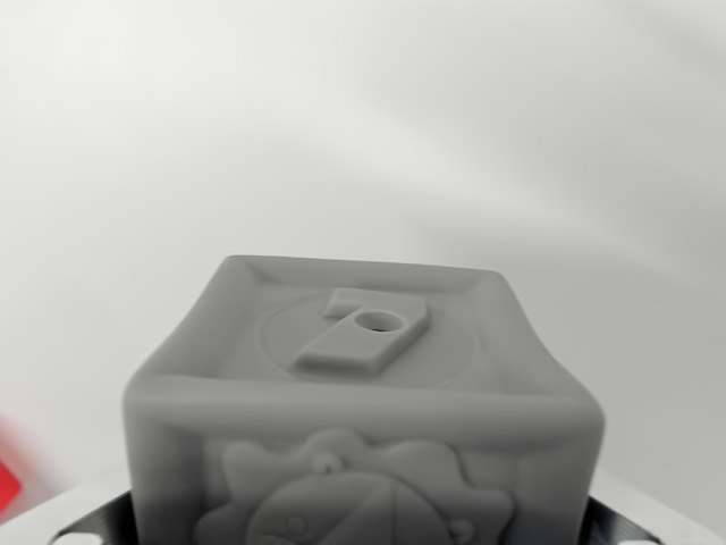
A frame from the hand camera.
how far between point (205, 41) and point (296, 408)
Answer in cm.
15
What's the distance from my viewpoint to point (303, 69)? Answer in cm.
18
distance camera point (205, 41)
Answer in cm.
18
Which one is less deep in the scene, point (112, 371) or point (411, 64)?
point (411, 64)
